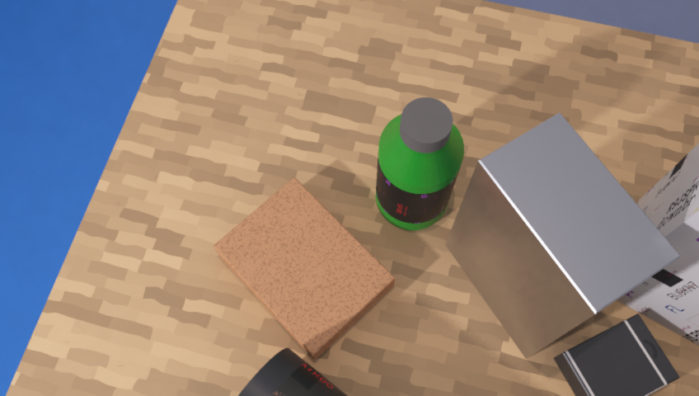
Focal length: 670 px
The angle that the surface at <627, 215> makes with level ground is 0°.
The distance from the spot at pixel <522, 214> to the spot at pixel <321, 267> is 161 millimeters.
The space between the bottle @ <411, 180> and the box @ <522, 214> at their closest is 17 millimeters.
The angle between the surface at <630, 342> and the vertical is 90°.
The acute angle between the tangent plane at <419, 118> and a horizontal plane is 0°.
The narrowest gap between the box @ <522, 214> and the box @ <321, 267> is 48 millimeters.
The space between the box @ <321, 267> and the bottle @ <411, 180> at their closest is 31 millimeters.
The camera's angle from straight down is 22°.
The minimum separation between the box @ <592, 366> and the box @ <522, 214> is 9 millimeters.
